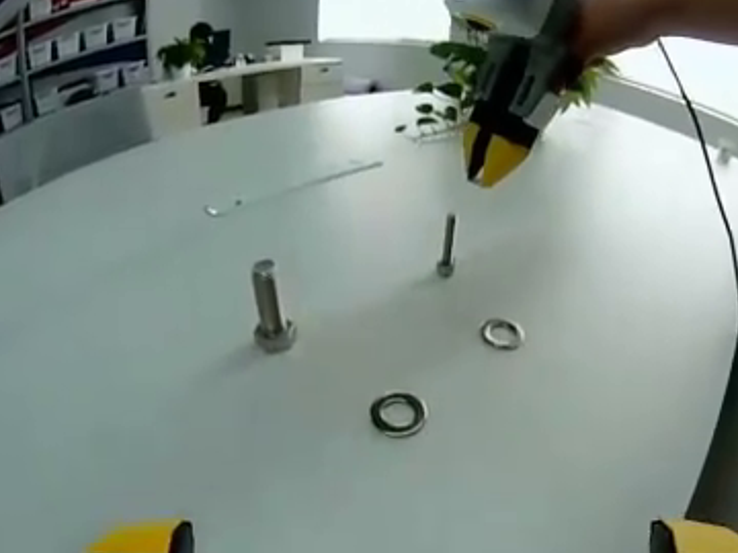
As far as I can tell, the spot at (x=523, y=11) is 9.2 inches from the camera.
From the viewpoint of this photo, the spot at (x=363, y=402) is 10.7 inches away.
The nearer to the camera, of the spot at (x=121, y=341) and the spot at (x=160, y=295), is the spot at (x=121, y=341).
Of the spot at (x=611, y=465) and the spot at (x=488, y=158), nearest the camera position is the spot at (x=611, y=465).
The spot at (x=501, y=207) appears at a camera distance of 21.8 inches.
The distance of the spot at (x=611, y=465) from the spot at (x=523, y=11) is about 11.7 inches.
